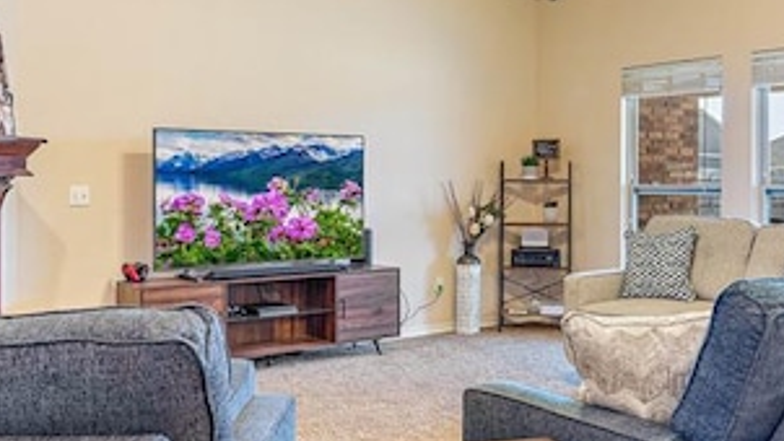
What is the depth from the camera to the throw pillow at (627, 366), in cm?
194.1
